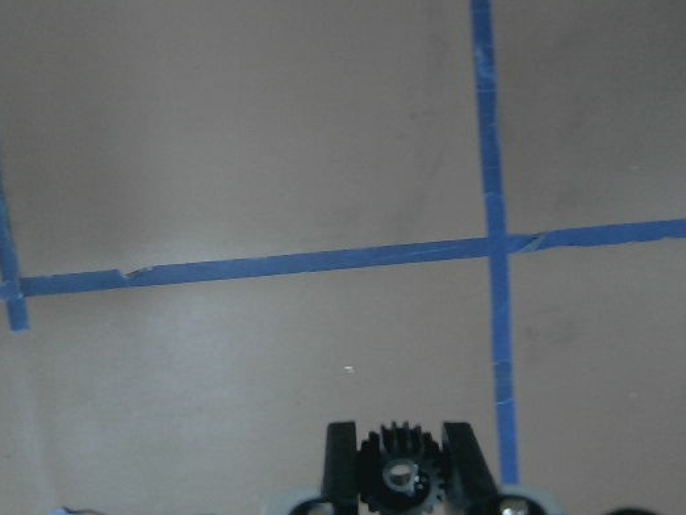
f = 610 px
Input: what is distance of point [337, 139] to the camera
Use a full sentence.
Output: Measured from the camera, point [337, 139] is 12 inches away.
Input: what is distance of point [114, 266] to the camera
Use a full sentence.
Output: Measured from the camera, point [114, 266] is 12 inches away.
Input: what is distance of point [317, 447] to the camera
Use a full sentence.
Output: Measured from the camera, point [317, 447] is 13 inches away.
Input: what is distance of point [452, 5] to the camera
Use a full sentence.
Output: Measured from the camera, point [452, 5] is 11 inches away.
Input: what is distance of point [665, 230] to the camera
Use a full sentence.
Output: Measured from the camera, point [665, 230] is 12 inches away.
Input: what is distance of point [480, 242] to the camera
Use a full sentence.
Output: Measured from the camera, point [480, 242] is 12 inches away.
